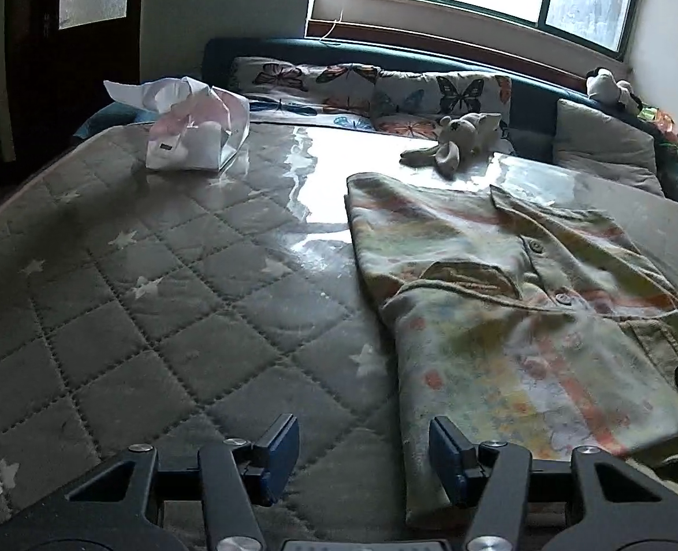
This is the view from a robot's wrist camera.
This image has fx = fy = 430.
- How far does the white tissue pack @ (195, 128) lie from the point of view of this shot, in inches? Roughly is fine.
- 16 in
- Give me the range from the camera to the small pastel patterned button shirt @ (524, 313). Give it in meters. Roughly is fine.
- 0.25 m
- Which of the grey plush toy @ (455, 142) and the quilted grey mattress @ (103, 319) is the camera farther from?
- the grey plush toy
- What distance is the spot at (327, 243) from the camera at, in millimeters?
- 322 mm
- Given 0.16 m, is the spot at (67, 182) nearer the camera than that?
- no
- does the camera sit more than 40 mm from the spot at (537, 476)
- yes
